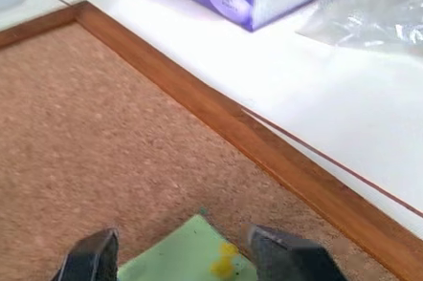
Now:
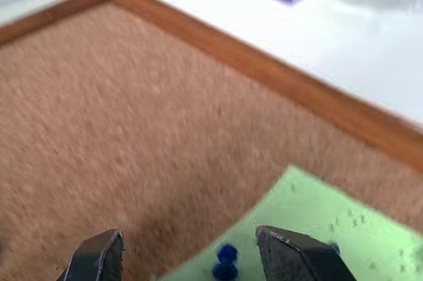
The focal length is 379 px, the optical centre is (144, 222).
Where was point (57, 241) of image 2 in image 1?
out of view
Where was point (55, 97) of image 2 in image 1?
[4, 118]
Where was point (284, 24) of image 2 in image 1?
[240, 53]
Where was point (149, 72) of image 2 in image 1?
[96, 98]
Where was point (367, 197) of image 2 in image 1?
hidden
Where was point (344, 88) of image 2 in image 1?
[280, 123]
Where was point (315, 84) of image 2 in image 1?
[244, 121]
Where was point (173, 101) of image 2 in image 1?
[111, 129]
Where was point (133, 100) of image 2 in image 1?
[75, 126]
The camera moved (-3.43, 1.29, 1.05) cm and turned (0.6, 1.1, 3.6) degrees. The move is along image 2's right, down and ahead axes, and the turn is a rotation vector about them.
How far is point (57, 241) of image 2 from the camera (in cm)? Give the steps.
Match in image 1: out of view, so can't triangulate
Depth by eye ≈ 12.6 cm
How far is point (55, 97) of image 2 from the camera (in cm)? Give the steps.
Match in image 1: (4, 118)
Lens distortion: small
With the camera's turn undone = (4, 118) rotated by (-0.6, -1.1, -3.6) degrees = (-10, 131)
Disparity in x = -10 − 55 = -65 px
Pixels from centre = -10 − 144 = -154 px
Depth = (focal length × move right − pixels from centre × move ahead) / disparity = (379 × (-3.43) − (-154) × 1.05) / (-65) = (-1299.97 − (-161.7)) / (-65) = -1138.27 / (-65) = 17.5 cm
